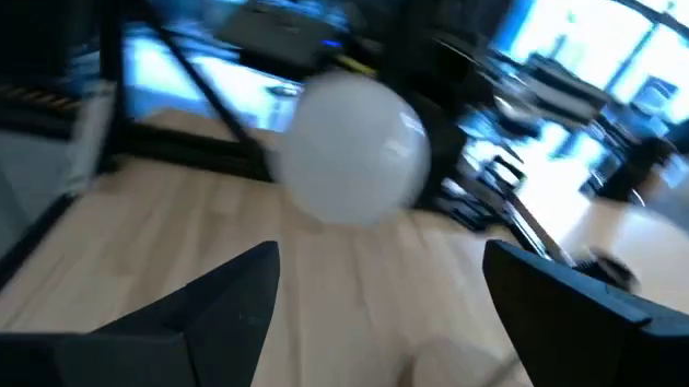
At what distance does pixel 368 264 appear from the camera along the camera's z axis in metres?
0.513

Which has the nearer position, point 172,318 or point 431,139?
point 172,318

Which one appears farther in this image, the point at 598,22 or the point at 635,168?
the point at 598,22

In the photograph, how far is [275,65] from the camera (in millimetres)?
837

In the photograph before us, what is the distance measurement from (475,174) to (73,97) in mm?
611

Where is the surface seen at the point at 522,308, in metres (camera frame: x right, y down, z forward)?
(0.043, 0.028, 0.085)

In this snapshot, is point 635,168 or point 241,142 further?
point 635,168

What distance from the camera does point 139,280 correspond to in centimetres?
37.7

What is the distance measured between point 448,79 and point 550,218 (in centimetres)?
78.5

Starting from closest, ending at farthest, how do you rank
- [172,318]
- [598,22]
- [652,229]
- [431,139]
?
[172,318], [431,139], [652,229], [598,22]

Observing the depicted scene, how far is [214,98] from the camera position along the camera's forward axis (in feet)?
1.677

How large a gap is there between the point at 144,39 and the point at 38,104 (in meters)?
0.221

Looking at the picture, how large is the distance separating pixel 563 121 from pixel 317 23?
1.945 meters

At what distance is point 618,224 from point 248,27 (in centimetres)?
118.0

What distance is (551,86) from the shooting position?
2.221m

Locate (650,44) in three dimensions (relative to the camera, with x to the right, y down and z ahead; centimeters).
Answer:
(270.5, -132.2, 307.5)

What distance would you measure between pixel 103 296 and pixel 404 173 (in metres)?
0.359

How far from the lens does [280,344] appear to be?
0.368 meters

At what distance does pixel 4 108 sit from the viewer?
0.521m

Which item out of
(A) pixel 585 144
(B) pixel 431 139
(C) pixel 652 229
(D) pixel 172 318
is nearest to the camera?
(D) pixel 172 318

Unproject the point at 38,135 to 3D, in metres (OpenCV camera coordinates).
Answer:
(-0.444, -0.085, 0.519)

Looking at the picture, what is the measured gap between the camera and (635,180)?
1191mm

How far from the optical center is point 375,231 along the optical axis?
586mm
